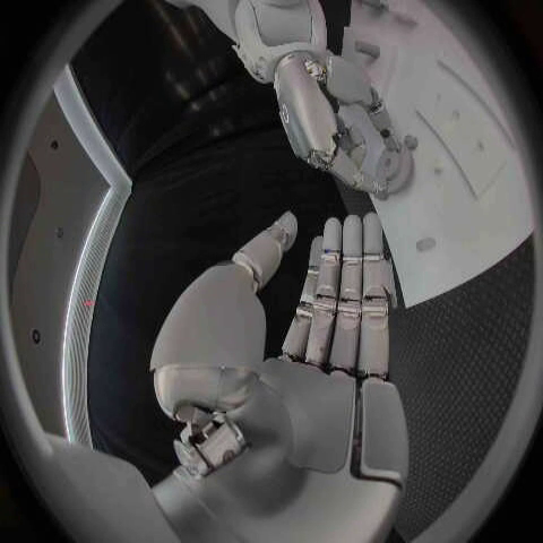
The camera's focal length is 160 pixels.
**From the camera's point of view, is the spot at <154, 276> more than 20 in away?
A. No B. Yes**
B

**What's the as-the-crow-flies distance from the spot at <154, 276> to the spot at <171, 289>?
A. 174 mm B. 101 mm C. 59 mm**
A

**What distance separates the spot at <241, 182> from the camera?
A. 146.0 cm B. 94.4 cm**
B

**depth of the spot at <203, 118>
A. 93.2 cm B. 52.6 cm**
A

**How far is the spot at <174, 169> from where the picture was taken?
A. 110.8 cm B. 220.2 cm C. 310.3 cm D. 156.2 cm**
A

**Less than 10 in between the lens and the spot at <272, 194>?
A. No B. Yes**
A

